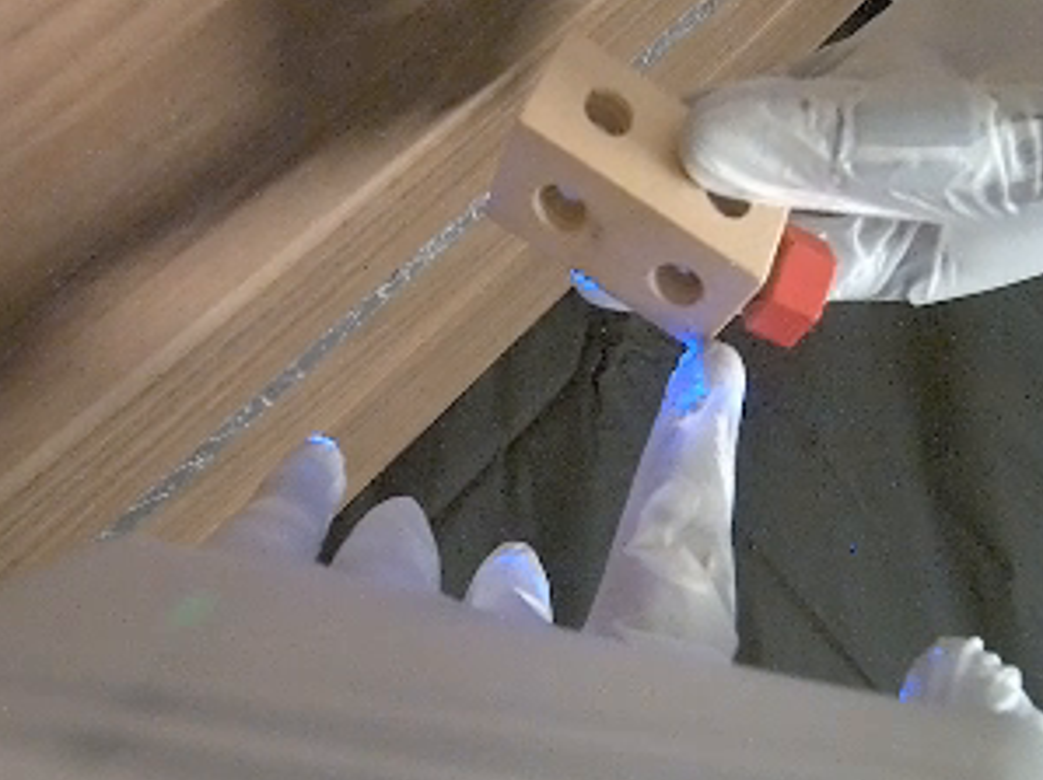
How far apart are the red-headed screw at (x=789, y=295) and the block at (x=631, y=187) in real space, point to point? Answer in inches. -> Best guess: 1.6 inches.
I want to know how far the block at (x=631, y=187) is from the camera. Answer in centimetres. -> The camera is 15.6 centimetres from the block at (x=631, y=187).
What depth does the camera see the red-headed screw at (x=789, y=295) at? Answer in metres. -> Roughly 0.168 metres.
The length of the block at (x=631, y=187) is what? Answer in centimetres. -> 5.7 centimetres end to end.
